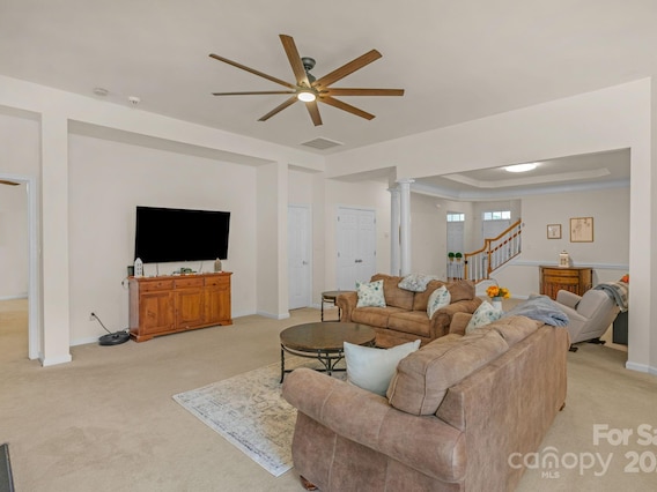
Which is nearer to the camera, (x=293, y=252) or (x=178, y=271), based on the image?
(x=178, y=271)

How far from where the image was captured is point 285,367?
153 inches

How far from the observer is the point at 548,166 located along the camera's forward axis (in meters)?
6.90

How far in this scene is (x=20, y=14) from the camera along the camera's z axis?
281cm

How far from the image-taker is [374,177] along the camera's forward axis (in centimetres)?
707

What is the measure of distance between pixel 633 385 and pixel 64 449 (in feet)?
15.3

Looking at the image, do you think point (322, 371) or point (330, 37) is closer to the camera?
point (330, 37)

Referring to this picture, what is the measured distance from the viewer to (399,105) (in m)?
4.48

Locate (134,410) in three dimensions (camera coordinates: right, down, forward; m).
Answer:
(-1.55, 1.32, 3.05)

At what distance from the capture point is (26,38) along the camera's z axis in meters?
3.16

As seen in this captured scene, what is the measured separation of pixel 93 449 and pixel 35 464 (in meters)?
0.30

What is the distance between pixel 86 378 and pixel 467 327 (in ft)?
12.2

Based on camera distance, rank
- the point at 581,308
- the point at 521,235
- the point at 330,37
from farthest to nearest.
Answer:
the point at 521,235, the point at 581,308, the point at 330,37

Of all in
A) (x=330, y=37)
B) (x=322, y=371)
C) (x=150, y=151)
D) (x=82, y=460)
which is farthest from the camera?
(x=150, y=151)

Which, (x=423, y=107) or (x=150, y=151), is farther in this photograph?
(x=150, y=151)

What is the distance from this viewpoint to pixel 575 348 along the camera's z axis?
4.50 meters

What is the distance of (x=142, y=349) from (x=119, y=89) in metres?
3.06

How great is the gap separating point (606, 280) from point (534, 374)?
6971 mm

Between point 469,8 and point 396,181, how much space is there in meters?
3.49

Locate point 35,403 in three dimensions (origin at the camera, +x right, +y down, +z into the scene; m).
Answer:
(-2.45, 1.32, 3.21)

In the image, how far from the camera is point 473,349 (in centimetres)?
173

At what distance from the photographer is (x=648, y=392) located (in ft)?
10.5

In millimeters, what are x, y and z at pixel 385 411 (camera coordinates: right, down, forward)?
(250, 719, 1604)
